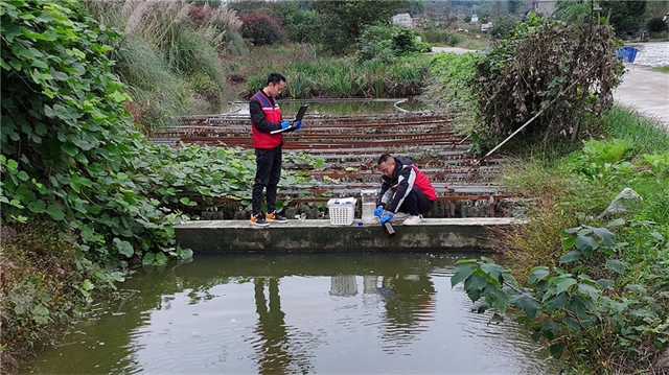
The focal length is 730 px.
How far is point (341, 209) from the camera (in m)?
7.426
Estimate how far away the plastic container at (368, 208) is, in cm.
757.4
